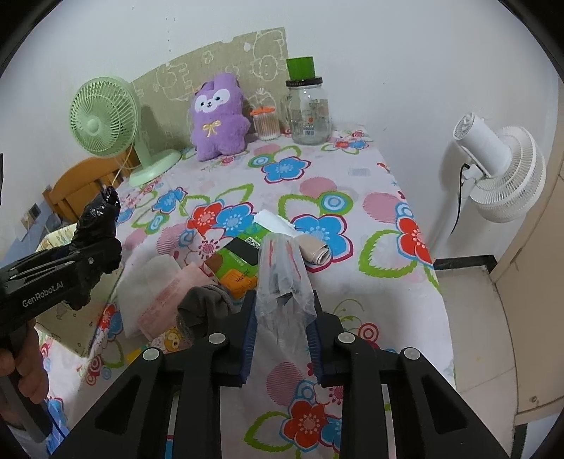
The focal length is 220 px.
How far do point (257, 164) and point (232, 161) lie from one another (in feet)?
0.219

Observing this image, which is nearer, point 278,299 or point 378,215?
point 278,299

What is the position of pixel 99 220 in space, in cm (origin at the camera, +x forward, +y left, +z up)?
(13.2, 14.9, 1.8)

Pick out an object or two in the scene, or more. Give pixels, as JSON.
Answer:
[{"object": "white floor fan", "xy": [501, 170]}]

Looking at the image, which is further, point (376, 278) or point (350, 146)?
point (350, 146)

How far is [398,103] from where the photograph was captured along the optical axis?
1.372ft

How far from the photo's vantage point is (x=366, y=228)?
0.235 metres

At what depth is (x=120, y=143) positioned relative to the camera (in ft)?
1.200

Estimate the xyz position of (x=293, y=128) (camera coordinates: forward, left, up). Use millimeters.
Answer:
(403, -27, 233)

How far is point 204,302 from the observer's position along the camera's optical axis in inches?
5.76

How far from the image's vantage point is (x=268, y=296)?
0.365ft

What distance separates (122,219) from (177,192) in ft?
0.467

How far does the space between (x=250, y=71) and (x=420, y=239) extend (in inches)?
20.52

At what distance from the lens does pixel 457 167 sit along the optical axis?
1.643 ft

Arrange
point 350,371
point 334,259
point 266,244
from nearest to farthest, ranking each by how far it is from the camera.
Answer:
point 350,371 < point 266,244 < point 334,259

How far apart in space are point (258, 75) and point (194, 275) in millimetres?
495

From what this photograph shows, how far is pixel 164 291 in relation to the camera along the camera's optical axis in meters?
0.193

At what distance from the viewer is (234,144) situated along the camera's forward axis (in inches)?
17.06
